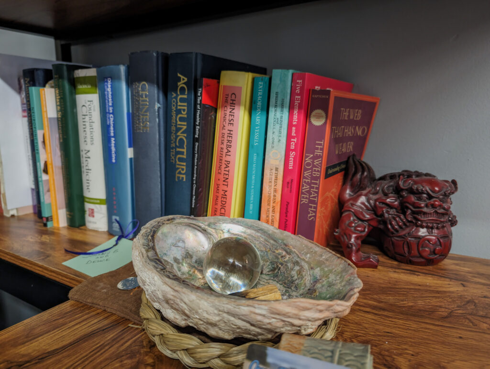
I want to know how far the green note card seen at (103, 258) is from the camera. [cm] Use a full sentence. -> The depth of the green note card seen at (103, 258) is 50.1 centimeters.
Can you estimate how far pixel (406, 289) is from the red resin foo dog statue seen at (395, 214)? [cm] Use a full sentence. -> The actual distance between the red resin foo dog statue seen at (395, 214) and pixel (406, 289) is close to 8.5 centimeters.
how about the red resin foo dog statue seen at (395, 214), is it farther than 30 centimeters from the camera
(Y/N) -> Y
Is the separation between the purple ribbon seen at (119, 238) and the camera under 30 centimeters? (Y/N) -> N
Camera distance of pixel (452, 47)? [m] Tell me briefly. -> Along the camera's viewing axis, pixel (452, 47) is 0.515 meters out.
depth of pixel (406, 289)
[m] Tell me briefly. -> The depth of pixel (406, 289) is 0.443 meters.
